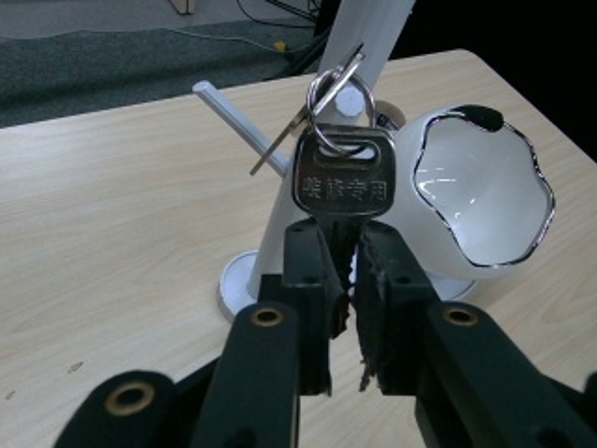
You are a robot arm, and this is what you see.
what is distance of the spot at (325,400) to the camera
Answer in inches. approx. 10.6 in
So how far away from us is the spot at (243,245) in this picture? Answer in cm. approx. 31.5 cm
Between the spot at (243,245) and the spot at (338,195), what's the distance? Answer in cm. approx. 21.1 cm
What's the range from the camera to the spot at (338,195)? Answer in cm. approx. 11.3 cm
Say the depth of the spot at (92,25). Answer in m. approx. 1.294 m
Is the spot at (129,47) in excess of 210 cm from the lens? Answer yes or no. no
